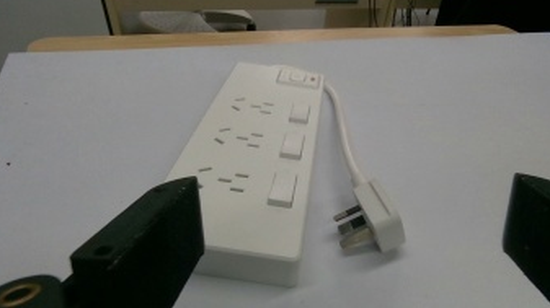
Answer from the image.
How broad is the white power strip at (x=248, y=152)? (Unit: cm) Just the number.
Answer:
8.3
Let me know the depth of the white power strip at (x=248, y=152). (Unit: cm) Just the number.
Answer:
23.7
